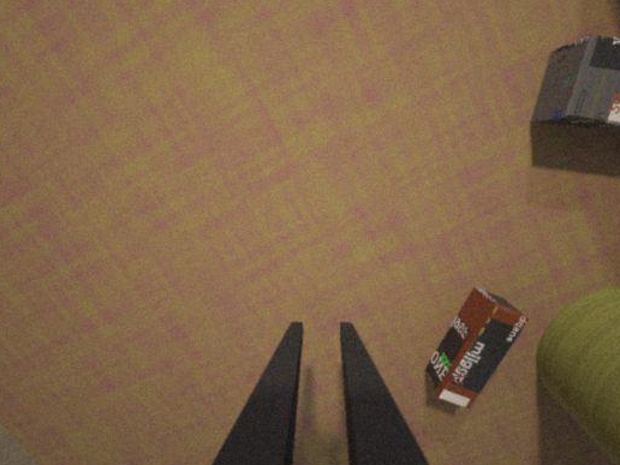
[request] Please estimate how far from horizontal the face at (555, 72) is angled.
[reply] about 90°
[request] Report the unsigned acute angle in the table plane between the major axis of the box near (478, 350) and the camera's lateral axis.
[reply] about 68°
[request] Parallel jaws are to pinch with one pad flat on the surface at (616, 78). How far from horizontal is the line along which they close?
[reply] about 90°
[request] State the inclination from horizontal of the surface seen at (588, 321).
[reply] about 89°
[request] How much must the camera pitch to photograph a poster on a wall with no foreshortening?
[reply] about 75°
